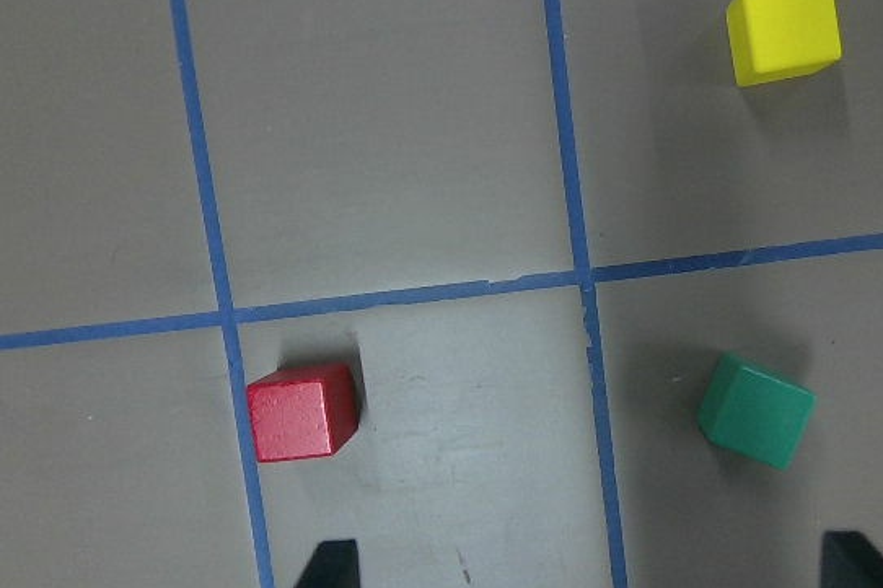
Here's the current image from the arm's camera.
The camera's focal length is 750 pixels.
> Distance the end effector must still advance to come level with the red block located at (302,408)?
Approx. 11.5 in.
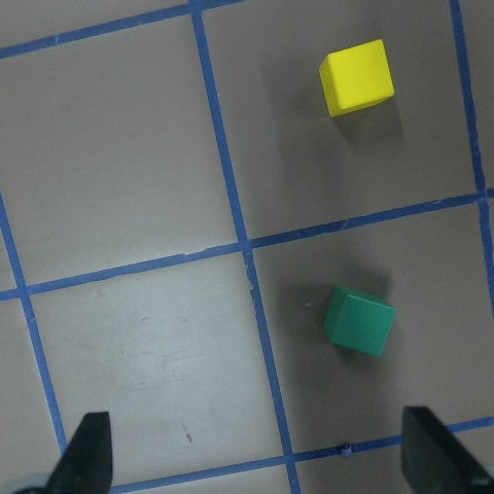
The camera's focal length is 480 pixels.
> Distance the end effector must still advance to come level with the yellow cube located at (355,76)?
Approx. 11.0 in.
